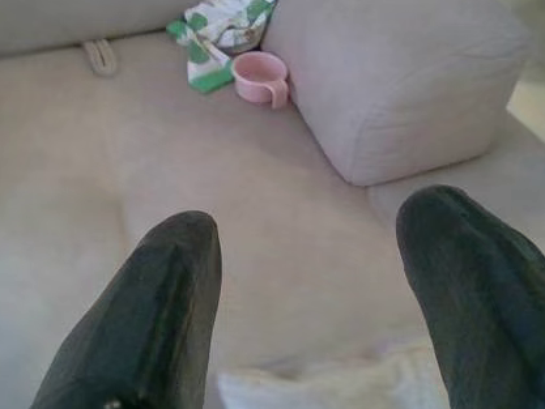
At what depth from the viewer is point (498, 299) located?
0.07 meters

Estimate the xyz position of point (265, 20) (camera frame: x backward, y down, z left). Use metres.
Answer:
(-0.771, -0.274, 0.011)

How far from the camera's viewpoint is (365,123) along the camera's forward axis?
0.58 metres

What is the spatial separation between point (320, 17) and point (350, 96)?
0.14 metres

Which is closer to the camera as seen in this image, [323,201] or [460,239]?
[460,239]

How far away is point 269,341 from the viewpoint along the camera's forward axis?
52.2 cm

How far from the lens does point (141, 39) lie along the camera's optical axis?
2.752 feet

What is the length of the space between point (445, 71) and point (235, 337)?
1.135ft

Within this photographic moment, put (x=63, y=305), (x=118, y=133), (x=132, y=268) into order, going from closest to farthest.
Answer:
(x=132, y=268) < (x=63, y=305) < (x=118, y=133)

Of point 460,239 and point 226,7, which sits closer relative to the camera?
point 460,239

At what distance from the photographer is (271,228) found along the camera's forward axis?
1.969 ft

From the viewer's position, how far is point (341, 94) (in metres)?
0.61

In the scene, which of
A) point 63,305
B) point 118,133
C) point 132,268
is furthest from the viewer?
point 118,133

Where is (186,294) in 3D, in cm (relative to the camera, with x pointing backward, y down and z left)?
(-7.2, 1.2, 1.2)

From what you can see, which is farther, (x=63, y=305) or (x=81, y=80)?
(x=81, y=80)

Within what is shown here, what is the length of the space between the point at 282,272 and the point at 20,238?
288mm

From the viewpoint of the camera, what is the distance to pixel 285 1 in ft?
2.41

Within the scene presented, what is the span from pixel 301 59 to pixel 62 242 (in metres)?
0.37

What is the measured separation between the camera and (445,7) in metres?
0.59

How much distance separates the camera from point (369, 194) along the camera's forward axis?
64.0 centimetres

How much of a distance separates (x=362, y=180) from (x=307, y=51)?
187 millimetres

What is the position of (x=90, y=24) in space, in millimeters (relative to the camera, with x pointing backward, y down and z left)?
(-820, -288, 292)

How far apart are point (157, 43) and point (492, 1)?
1.628ft
